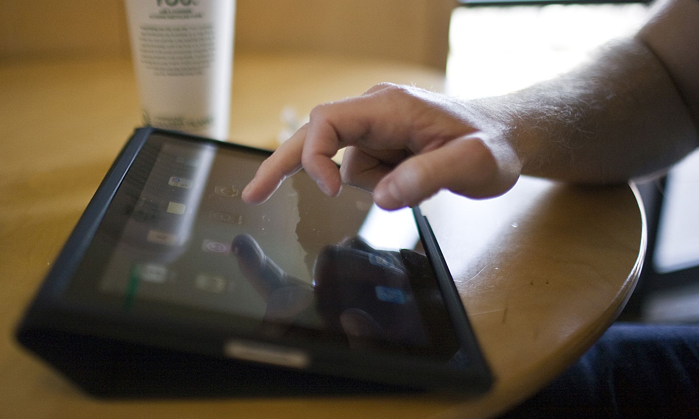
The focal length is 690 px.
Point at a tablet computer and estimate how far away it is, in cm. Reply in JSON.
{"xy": [244, 285], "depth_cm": 33.1}
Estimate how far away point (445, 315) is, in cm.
34.6
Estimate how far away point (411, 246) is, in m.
0.402
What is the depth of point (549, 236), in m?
0.450
